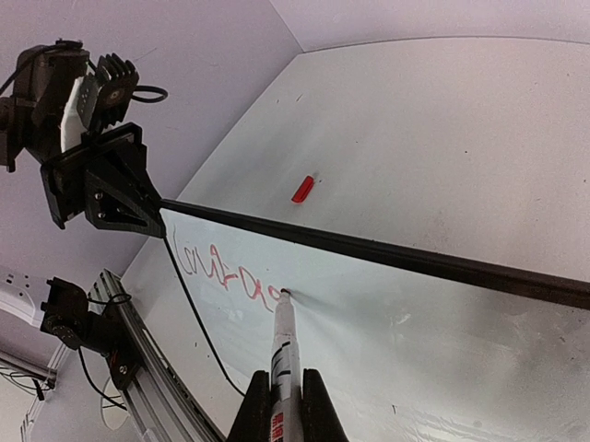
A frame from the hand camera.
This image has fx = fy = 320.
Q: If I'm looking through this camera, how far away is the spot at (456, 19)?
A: 46.0 centimeters.
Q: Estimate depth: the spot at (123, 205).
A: 24.3 centimeters.
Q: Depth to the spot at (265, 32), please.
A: 70.7 centimeters.
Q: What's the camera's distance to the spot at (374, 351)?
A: 12.0 centimeters.
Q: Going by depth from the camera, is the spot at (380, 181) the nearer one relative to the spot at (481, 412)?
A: No.
